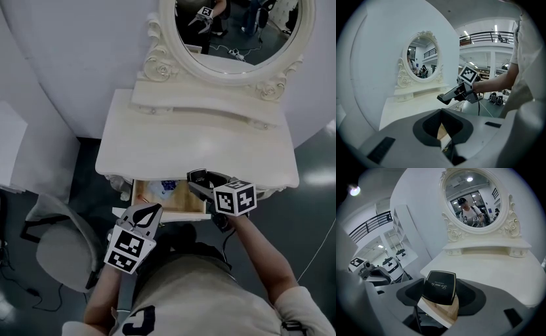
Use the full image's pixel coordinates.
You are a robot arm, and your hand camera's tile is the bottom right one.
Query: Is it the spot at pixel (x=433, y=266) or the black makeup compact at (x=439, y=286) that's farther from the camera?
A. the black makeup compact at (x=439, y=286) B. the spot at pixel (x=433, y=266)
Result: B. the spot at pixel (x=433, y=266)
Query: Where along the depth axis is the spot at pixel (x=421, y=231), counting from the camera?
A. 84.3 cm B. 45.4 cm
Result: A. 84.3 cm
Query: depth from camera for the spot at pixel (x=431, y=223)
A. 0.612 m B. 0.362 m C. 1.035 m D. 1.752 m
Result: A. 0.612 m
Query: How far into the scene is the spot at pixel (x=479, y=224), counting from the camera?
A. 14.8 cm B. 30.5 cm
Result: B. 30.5 cm
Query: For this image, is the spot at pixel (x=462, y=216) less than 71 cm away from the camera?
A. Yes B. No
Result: A. Yes
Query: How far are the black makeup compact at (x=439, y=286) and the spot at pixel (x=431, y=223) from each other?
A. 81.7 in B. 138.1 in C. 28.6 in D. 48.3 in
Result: C. 28.6 in
